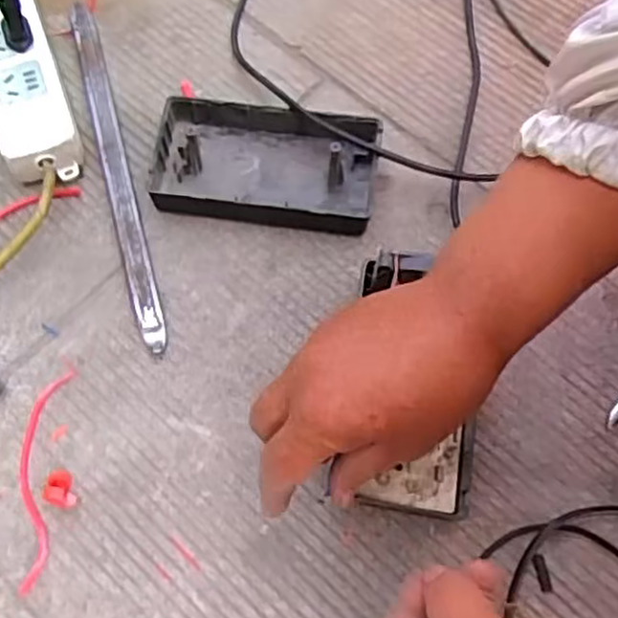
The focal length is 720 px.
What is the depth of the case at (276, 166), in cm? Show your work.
Endpoints: (153, 152), (373, 181)
True size ≈ 15.5 cm
Apparent size = √((373 − 153)² + (181 − 152)²) = 222 px
Distance = focal length × true size ÷ apparent size = 720 × 15.5 ÷ 222 = 50.3 cm
